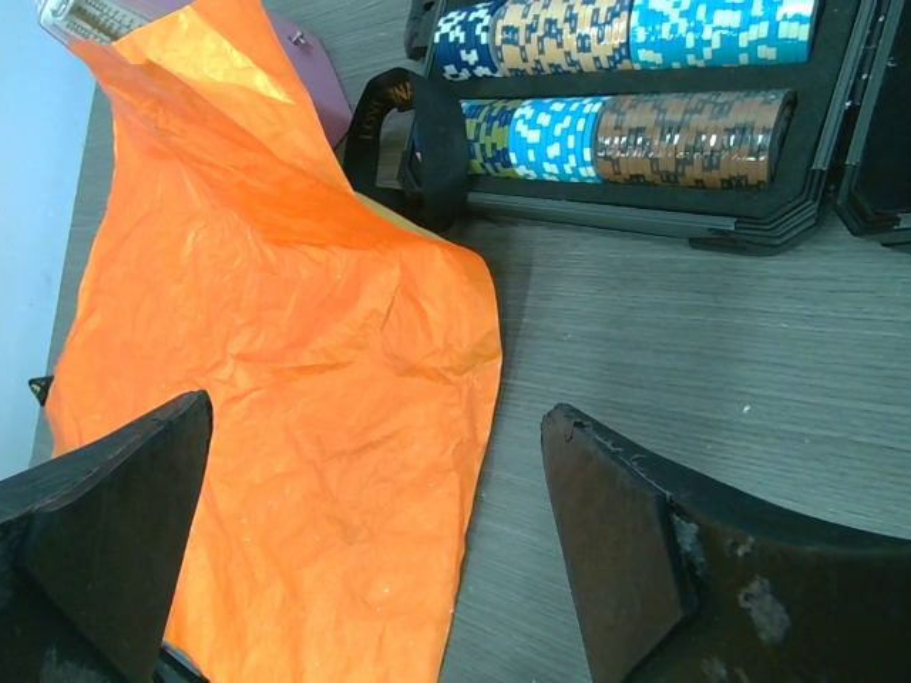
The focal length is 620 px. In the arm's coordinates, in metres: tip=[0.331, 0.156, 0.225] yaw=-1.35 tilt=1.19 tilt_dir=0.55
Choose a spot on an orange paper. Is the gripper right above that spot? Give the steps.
Orange paper: pixel (269, 295)
Where the gripper would land: (637, 440)
Offset right in the picture: about -0.271 m
Offset up in the picture: about 0.119 m
Picture right, in the arm's axes = (cos(yaw), sin(yaw)) = (cos(-1.35), sin(-1.35)) = (0.219, -0.976)
Picture up, in the arm's axes = (-sin(yaw), cos(yaw)) = (0.976, 0.219)
Move = offset right * picture right + offset up * picture up = -0.271 * (0.219, -0.976) + 0.119 * (0.976, 0.219) = (0.057, 0.291) m
Target = tip + move = (0.331, 0.156) + (0.057, 0.291) = (0.388, 0.447) m
Length of the move = sqrt(0.057^2 + 0.291^2) = 0.297 m
Lined up (within 0.02 m)? 0.297 >= 0.02, so no
